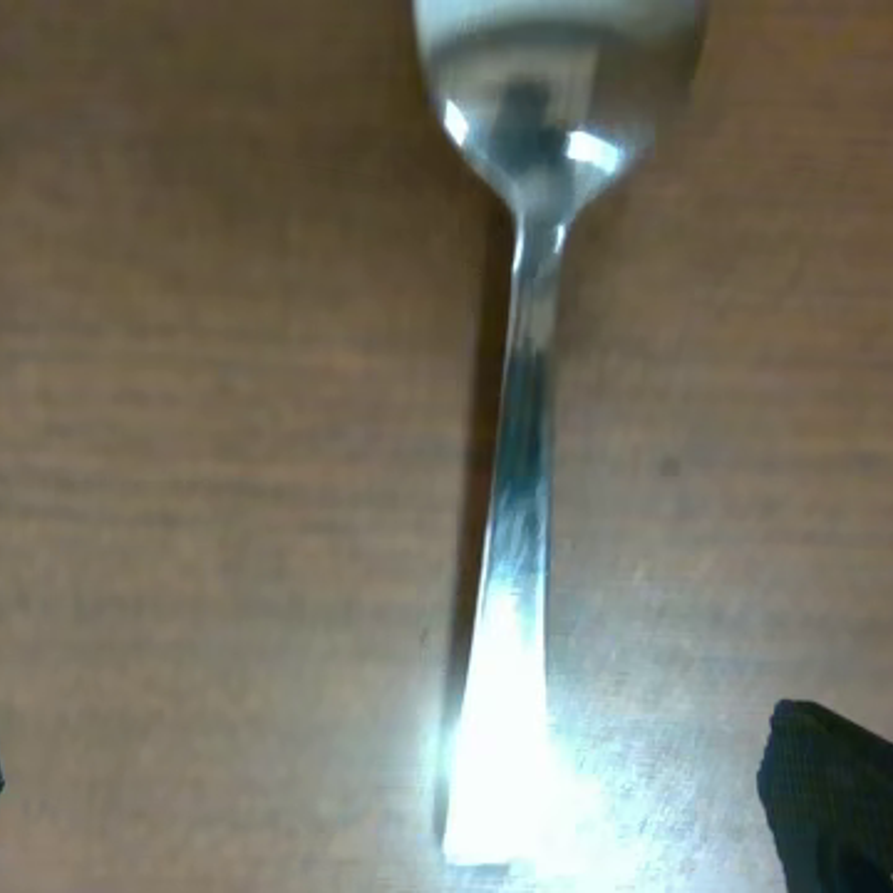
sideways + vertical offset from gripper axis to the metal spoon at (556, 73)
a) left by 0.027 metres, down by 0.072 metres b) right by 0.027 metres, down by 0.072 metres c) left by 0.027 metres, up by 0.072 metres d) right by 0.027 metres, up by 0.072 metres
d
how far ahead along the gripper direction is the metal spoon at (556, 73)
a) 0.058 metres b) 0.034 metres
a
